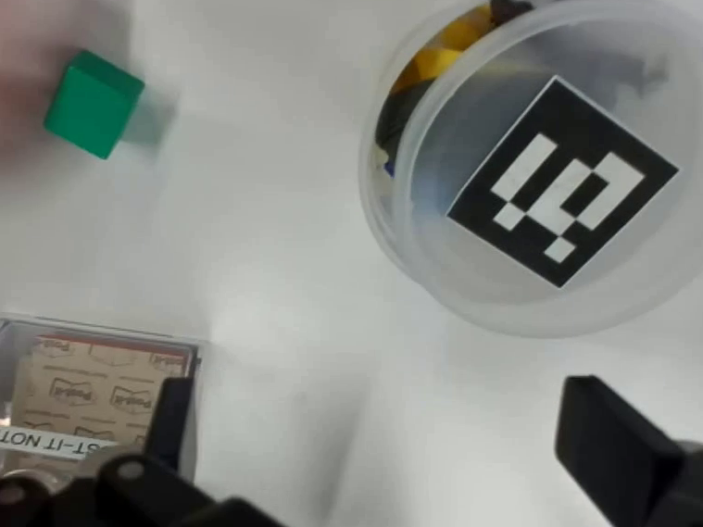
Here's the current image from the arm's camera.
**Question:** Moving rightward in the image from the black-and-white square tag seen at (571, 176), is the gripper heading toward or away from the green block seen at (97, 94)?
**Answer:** Away from

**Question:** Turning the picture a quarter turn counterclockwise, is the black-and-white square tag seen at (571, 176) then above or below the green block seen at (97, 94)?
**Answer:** Above

